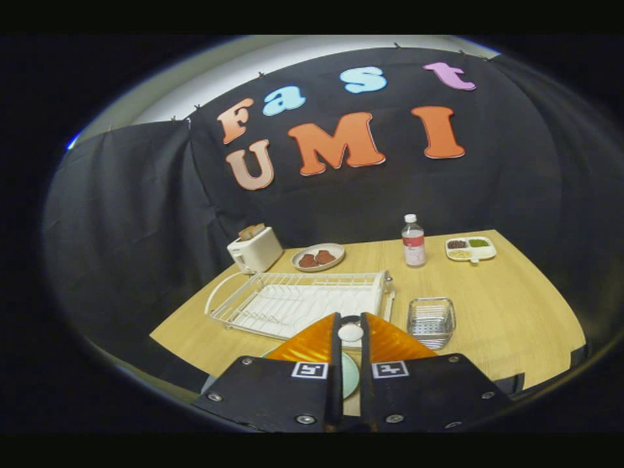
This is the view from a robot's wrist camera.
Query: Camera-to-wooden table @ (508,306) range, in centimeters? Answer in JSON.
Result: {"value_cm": 26.1}
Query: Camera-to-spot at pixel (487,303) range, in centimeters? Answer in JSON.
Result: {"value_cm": 30.3}
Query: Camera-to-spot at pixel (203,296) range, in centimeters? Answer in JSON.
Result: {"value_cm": 69.0}
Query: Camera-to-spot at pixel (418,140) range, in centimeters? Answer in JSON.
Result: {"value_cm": 65.7}
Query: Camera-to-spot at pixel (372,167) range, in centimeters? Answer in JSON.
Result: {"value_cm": 77.7}
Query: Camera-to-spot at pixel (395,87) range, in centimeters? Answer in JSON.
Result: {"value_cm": 58.8}
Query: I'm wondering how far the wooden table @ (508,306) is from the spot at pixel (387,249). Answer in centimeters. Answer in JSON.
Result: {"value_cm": 47.5}
